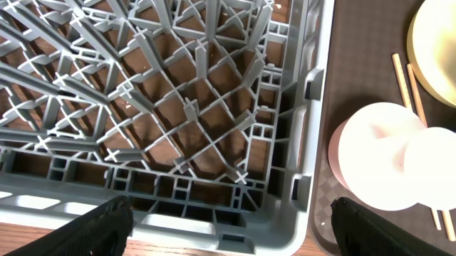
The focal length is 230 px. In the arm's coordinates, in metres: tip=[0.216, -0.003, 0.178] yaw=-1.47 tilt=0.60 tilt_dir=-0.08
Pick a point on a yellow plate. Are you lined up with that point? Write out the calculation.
Yellow plate: at (431, 36)
Where the gripper would land if it went straight down: (210, 176)
Gap right in the image ≈ 0.294 m
Gap up in the image ≈ 0.187 m
Image right, in the arm's axes = (cos(yaw), sin(yaw)) = (cos(-1.47), sin(-1.47)) = (0.101, -0.995)
Image up, in the arm's axes = (-sin(yaw), cos(yaw)) = (0.995, 0.101)
Move = gap right * image right + gap up * image up = 0.294 * (0.101, -0.995) + 0.187 * (0.995, 0.101) = (0.216, -0.274) m
Target = tip + move = (0.216, -0.003) + (0.216, -0.274) = (0.432, -0.277) m
Length of the move = sqrt(0.216^2 + (-0.274)^2) = 0.349 m
Lined up (within 0.02 m)? 0.349 >= 0.02, so no
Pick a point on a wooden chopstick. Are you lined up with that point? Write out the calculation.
Wooden chopstick: at (418, 105)
Where the gripper would land if it went straight down: (210, 176)
Gap right in the image ≈ 0.280 m
Gap up in the image ≈ 0.094 m
Image right, in the arm's axes = (cos(yaw), sin(yaw)) = (cos(-1.47), sin(-1.47)) = (0.101, -0.995)
Image up, in the arm's axes = (-sin(yaw), cos(yaw)) = (0.995, 0.101)
Move = gap right * image right + gap up * image up = 0.280 * (0.101, -0.995) + 0.094 * (0.995, 0.101) = (0.122, -0.269) m
Target = tip + move = (0.216, -0.003) + (0.122, -0.269) = (0.338, -0.272) m
Length of the move = sqrt(0.122^2 + (-0.269)^2) = 0.295 m
Lined up (within 0.02 m)? 0.295 >= 0.02, so no
